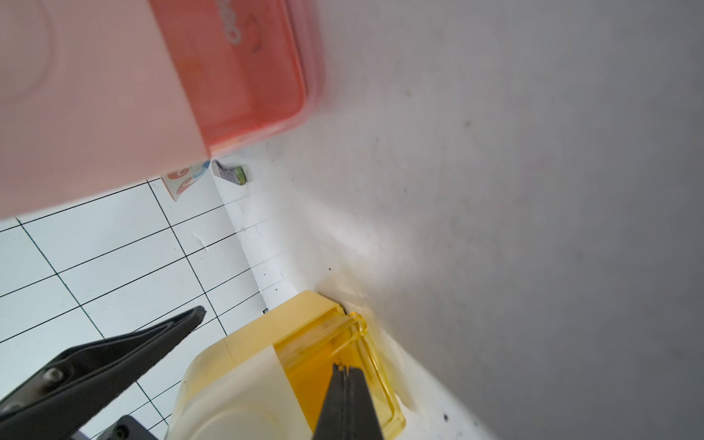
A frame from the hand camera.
depth check: the point at column 213, row 392 vs the point at column 140, row 258, which is farther

The point at column 140, row 258

In this picture, how far from the camera is the point at column 185, row 166, in mm?

~65 mm

Depth ordering question: the point at column 244, row 367 in front of the point at column 168, row 295 relative to the camera? (Y/N)

Y

please estimate depth for the point at column 231, row 68
Use mm.

~65 mm

Tell me how far into the scene the point at column 153, row 283 sits, measured from the camera. Use mm.

~512 mm

